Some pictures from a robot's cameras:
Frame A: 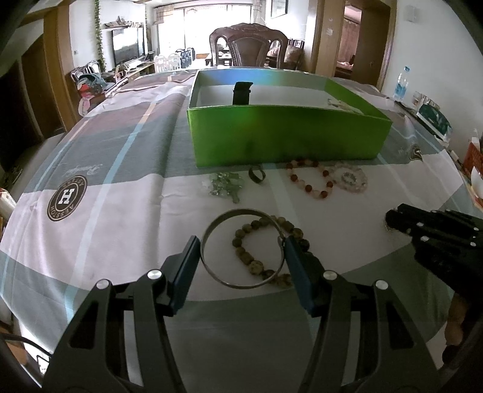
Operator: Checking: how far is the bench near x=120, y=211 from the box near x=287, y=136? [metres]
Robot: About 0.194 metres.
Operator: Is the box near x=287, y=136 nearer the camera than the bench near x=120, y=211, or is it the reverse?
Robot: The bench.
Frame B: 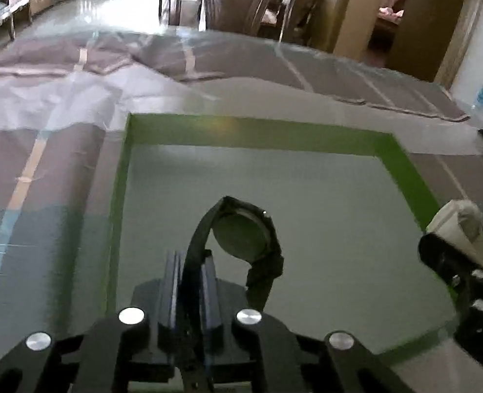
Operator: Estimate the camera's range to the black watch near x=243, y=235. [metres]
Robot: About 0.146 metres.
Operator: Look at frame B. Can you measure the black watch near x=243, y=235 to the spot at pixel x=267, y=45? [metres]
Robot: About 0.581 metres.
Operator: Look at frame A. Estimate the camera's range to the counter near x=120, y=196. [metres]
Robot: About 0.175 metres.
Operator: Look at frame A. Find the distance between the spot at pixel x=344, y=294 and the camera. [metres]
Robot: About 0.059 metres.
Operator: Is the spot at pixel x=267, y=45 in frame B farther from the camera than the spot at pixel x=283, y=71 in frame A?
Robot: Yes.
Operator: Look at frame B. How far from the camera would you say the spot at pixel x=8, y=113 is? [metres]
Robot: About 0.294 metres.
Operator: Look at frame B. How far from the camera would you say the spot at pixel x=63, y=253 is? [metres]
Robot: About 0.202 metres.
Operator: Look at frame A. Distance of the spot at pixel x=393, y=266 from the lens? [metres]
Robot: About 0.127 metres.
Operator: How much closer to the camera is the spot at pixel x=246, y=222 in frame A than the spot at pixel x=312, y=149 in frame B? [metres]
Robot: 0.132 metres.
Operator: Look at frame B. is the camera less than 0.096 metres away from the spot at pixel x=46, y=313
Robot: No.
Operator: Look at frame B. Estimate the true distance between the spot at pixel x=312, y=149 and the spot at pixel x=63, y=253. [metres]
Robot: About 0.246 metres.
